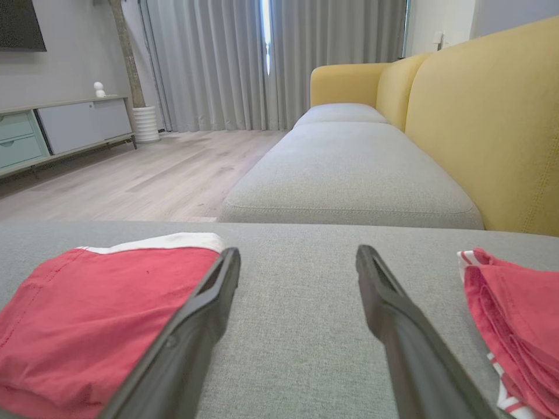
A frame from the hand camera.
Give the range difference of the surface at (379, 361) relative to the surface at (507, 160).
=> That's about -32.7 cm.
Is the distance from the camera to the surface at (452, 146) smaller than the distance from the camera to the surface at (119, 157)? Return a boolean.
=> True
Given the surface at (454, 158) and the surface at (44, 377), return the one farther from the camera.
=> The surface at (454, 158) is the farther one.
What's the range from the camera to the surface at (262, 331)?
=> 22.7 cm or so.
